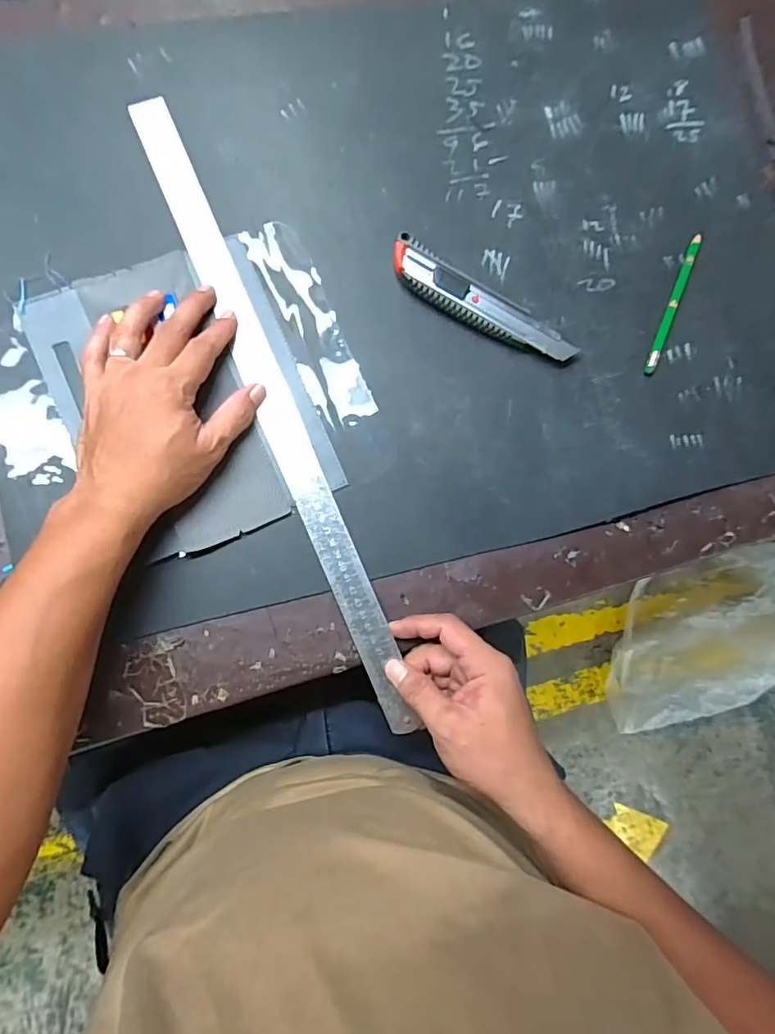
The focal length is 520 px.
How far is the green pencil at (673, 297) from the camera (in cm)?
44.2
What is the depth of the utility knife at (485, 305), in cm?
42.1
